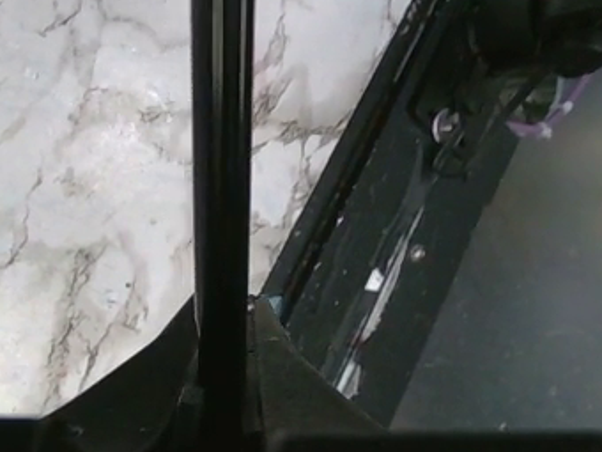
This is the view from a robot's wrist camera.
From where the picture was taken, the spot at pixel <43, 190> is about 36.7 centimeters away.
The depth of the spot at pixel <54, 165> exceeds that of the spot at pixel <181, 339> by 26.1 centimeters.
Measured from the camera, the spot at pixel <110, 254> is 39.1 centimeters away.
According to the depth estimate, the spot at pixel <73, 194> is 37.6 centimeters from the camera.
